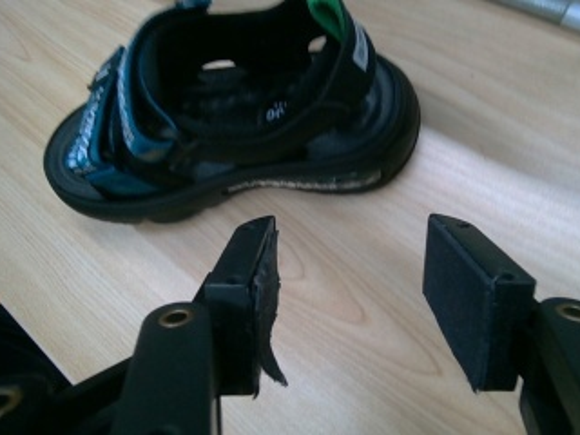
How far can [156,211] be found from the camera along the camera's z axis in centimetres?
20.6

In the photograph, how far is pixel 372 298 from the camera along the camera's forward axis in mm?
185

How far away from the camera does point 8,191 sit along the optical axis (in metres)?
0.268

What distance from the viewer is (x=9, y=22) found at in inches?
12.44

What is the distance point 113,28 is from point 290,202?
191mm

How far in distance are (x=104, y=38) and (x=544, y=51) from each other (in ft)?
0.914

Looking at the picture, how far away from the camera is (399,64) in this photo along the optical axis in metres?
0.215

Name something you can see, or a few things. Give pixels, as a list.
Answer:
- sandal (236, 116)

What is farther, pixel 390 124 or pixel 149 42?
pixel 390 124

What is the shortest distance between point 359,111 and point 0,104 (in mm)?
263

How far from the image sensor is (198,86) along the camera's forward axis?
216mm

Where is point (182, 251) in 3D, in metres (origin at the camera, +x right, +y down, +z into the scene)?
(-0.058, 0.018, 0.220)

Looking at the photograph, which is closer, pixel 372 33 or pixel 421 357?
pixel 421 357

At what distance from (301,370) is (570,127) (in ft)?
0.571

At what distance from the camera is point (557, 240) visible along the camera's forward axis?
0.553 feet

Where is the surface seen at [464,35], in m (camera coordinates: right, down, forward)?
(0.097, -0.100, 0.209)

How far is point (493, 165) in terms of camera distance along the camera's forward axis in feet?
0.609

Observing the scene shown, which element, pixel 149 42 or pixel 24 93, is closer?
pixel 149 42
